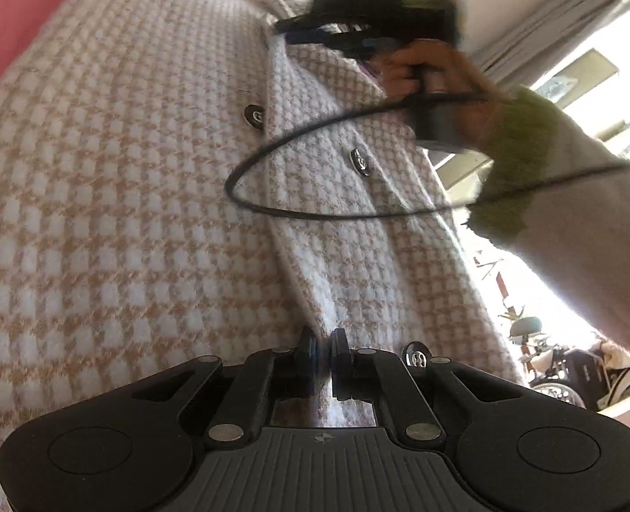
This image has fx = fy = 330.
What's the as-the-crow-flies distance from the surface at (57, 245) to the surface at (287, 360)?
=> ~8.6 centimetres
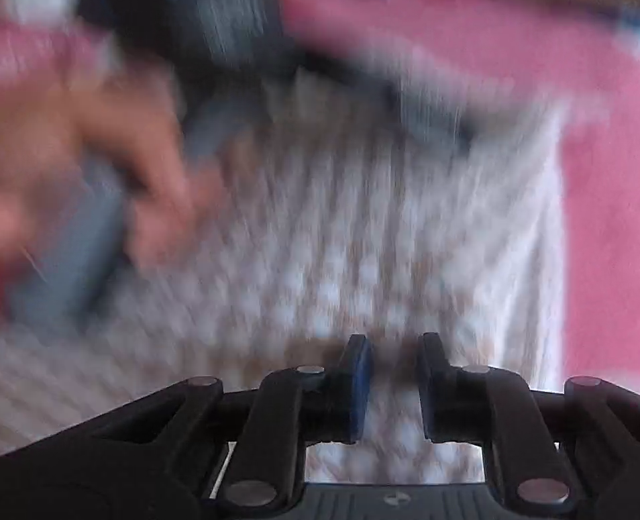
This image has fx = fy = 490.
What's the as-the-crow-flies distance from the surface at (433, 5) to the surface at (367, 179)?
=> ~42.5 centimetres
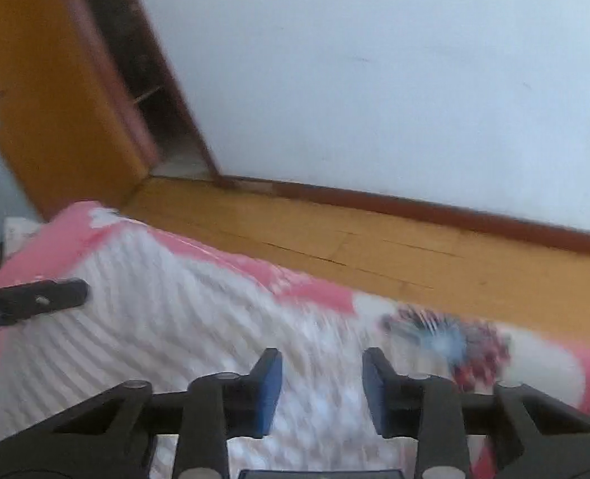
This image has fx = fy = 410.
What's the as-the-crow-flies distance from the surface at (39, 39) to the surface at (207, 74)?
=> ~90.9 centimetres
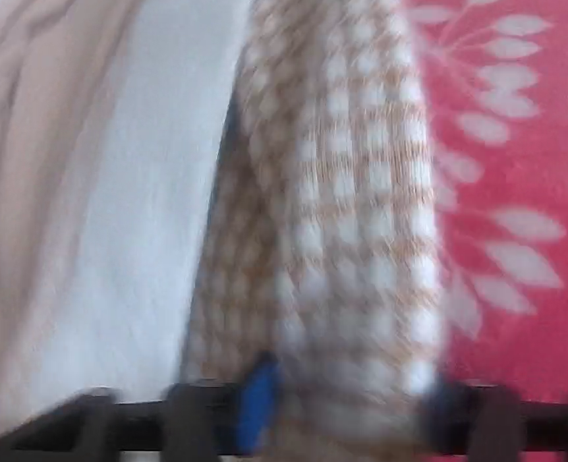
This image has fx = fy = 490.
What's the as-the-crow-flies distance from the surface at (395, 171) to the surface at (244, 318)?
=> ~7.0 centimetres
